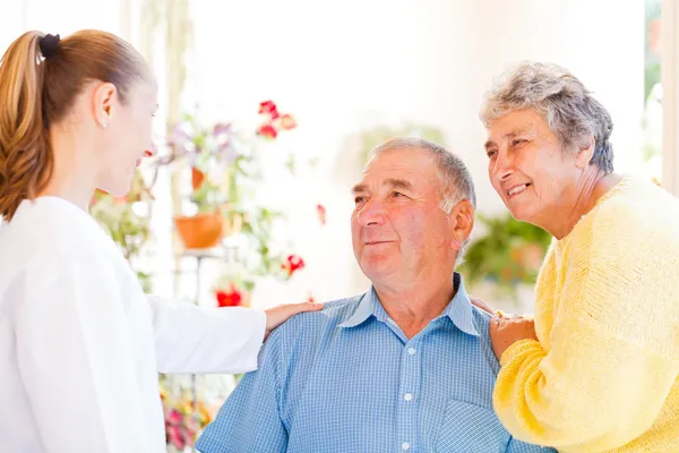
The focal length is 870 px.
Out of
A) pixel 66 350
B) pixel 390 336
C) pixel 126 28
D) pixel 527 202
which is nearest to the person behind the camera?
pixel 66 350

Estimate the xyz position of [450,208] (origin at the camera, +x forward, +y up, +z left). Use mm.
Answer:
(2049, 42, -264)

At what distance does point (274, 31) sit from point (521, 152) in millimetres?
2919

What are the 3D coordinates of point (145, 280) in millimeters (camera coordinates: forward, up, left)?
(3166, -197, 710)

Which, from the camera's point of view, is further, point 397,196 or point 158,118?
point 158,118

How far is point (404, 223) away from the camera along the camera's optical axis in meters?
2.00

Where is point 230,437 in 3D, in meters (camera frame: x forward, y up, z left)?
(1.93, -0.47, 0.24)

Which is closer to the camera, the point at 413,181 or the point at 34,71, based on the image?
the point at 34,71

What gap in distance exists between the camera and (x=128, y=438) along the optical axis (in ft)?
4.45

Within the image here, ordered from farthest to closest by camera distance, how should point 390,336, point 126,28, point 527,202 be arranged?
point 126,28
point 390,336
point 527,202

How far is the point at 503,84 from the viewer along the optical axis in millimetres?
1669

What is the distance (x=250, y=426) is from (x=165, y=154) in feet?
5.13

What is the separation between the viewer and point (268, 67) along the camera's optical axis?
4336mm

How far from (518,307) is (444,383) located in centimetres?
250

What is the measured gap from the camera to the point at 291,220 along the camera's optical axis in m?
4.35

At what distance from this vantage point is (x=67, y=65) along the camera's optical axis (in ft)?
4.77

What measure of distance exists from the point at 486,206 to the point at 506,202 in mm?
2851

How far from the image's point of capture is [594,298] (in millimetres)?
1347

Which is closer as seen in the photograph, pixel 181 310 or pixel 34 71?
pixel 34 71

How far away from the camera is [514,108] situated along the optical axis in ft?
5.37

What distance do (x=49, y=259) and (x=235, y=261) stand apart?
2.07 meters

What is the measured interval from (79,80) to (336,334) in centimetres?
85

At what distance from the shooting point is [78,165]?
1.45m
